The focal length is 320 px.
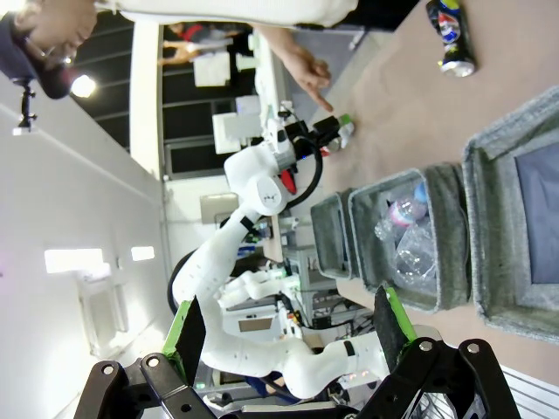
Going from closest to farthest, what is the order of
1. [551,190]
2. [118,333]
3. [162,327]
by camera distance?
1. [551,190]
2. [118,333]
3. [162,327]

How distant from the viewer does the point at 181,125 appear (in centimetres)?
568.6

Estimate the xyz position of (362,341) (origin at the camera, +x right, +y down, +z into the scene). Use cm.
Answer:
(26.0, 38.4, 92.3)

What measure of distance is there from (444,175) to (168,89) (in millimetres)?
6201

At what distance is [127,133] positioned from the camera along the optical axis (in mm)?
5213

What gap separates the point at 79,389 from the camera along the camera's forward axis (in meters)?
1.969

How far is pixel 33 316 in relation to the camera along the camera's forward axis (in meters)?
1.655

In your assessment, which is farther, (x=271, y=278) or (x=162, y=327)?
(x=162, y=327)

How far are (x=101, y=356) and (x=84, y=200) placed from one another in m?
1.517

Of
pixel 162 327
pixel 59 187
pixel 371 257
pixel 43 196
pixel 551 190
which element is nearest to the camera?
pixel 551 190

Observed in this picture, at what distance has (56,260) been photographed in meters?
2.105

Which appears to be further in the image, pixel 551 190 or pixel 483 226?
pixel 483 226

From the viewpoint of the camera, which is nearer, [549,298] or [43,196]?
[549,298]

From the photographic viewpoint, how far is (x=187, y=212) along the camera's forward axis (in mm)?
5734

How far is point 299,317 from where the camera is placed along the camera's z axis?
2.446 metres

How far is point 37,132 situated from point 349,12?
243.3cm

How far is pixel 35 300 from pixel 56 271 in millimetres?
392

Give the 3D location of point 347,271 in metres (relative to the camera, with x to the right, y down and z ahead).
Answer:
(0.201, 0.158, 0.912)

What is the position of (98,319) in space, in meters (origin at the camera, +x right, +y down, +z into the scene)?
(-1.730, 0.975, 2.649)

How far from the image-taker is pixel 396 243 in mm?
626

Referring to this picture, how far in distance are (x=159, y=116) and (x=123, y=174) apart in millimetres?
1976

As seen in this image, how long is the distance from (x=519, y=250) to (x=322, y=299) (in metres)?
2.388

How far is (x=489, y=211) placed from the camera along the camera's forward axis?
0.337m
